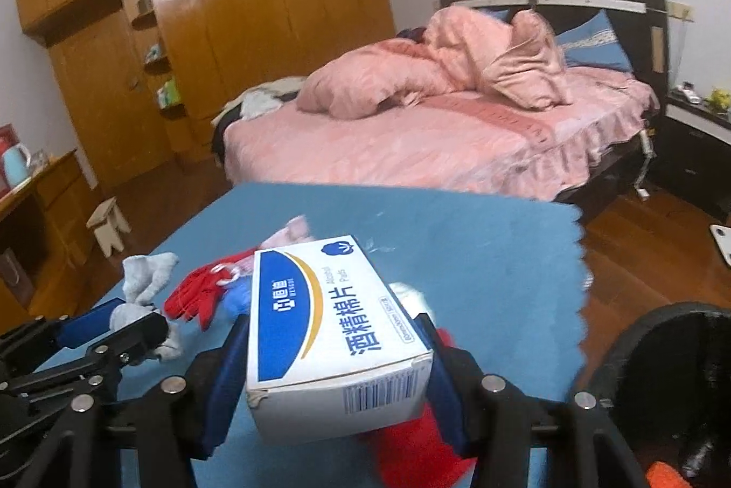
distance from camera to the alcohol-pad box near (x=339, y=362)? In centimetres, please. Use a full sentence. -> The camera sees the alcohol-pad box near (x=339, y=362) at a depth of 9.2 centimetres.
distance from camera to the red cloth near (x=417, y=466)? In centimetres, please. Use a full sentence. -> The camera sees the red cloth near (x=417, y=466) at a depth of 14.5 centimetres.
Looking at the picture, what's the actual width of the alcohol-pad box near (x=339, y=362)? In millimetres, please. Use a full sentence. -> The real-world width of the alcohol-pad box near (x=339, y=362) is close to 54 millimetres.
